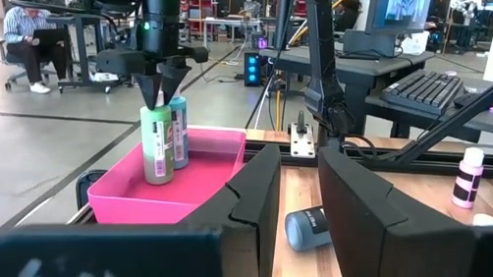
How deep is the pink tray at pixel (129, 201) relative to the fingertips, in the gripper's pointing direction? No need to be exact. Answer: In the pointing direction, the distance still to close between the jaws and the pink tray at pixel (129, 201) is 0.24 m.
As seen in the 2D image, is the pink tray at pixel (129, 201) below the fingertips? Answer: Yes.
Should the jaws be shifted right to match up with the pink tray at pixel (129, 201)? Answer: No.
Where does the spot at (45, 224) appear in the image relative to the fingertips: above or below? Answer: The spot at (45, 224) appears below the fingertips in the image.
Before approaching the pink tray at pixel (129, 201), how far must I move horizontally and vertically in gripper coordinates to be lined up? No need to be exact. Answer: The sideways and vertical offset from the gripper's axis to the pink tray at pixel (129, 201) is 0.19 m to the left and 0.20 m down.
